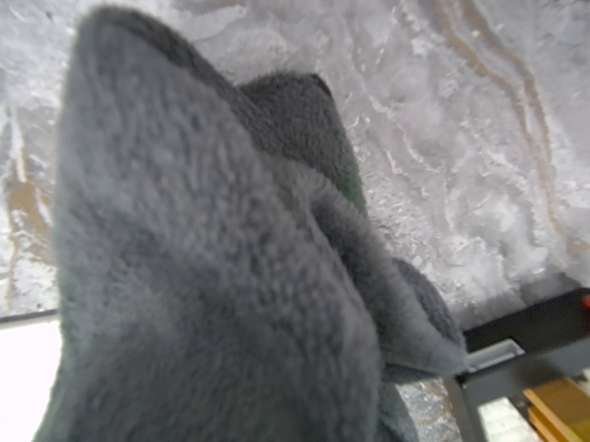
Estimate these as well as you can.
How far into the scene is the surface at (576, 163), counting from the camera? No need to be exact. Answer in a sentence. The distance from the camera to the surface at (576, 163) comes out to 3 inches.
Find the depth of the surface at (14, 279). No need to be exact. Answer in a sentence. The surface at (14, 279) has a depth from the camera of 4 inches.
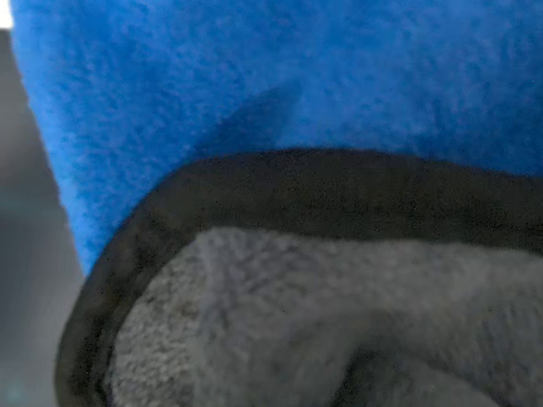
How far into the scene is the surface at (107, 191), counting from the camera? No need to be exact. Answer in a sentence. The distance from the camera to the surface at (107, 191) comes out to 3 inches.
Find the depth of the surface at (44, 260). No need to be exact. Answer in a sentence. The surface at (44, 260) has a depth from the camera of 4 inches.
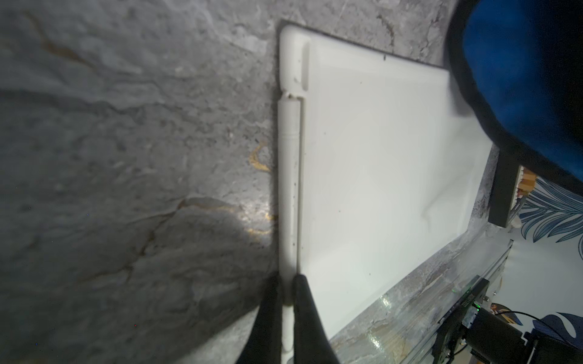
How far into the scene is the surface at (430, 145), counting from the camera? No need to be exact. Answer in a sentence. The distance from the camera to the surface at (430, 145) comes out to 5 inches.
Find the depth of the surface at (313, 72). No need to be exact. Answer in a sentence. The surface at (313, 72) has a depth from the camera of 3 inches.
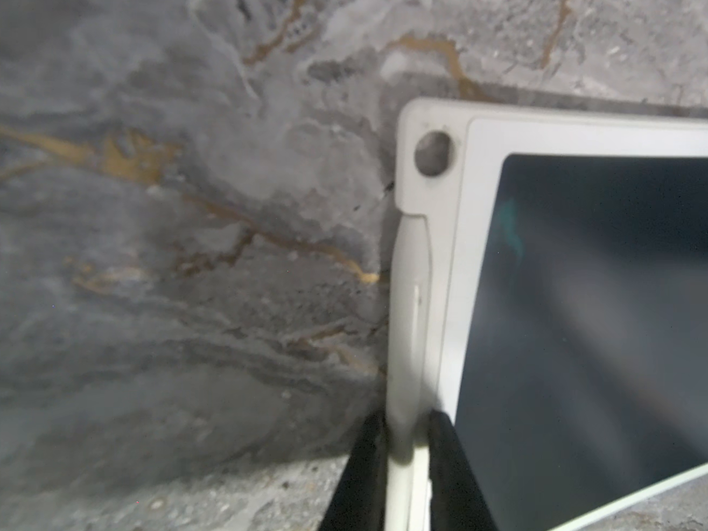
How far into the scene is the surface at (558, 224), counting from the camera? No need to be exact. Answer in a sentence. The distance from the camera to the surface at (558, 224) comes out to 3 inches.
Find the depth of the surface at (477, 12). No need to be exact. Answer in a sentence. The surface at (477, 12) has a depth from the camera of 2 inches.
